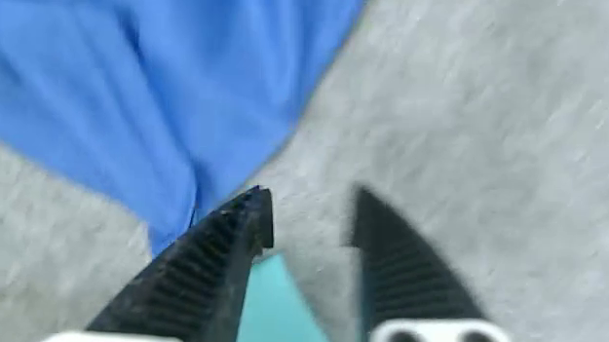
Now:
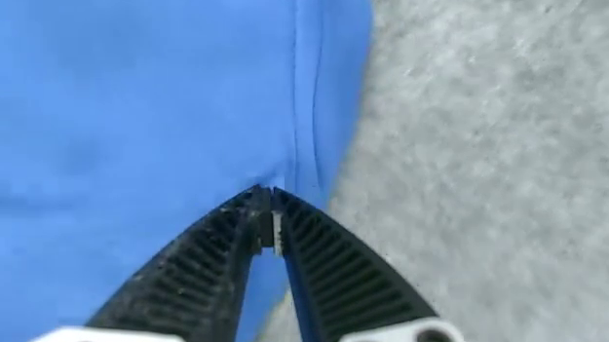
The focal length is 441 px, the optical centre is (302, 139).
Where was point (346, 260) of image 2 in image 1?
on the gripper
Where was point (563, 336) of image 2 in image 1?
[567, 126]
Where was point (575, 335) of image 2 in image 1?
[575, 128]
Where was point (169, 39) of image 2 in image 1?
out of view
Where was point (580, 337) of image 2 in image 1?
[578, 131]
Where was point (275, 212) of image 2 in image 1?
moved
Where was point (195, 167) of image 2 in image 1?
out of view
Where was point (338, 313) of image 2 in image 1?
on the gripper
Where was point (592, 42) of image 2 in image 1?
out of view
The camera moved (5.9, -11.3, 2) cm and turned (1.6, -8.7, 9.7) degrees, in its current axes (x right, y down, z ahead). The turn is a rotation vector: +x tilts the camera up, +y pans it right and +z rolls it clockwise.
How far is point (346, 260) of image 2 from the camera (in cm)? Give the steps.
In image 1: it moves with the camera, so can't triangulate
Depth by eye ~ 10.0 cm
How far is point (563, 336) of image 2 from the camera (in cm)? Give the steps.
In image 1: (567, 126)
Lens distortion: small
With the camera's turn undone = (567, 126) rotated by (-1.6, 8.7, -9.7) degrees = (661, 82)
Shift in y = 82 - 336 = -254 px
Pixels from centre = 82 - 139 = -57 px
Depth = (focal length * move down - pixels from centre * move ahead) / shift = (441 * (-11.3) - (-57) * 2) / (-254) = (-4983.3 - (-114)) / (-254) = -4869.3 / (-254) = 19.2 cm
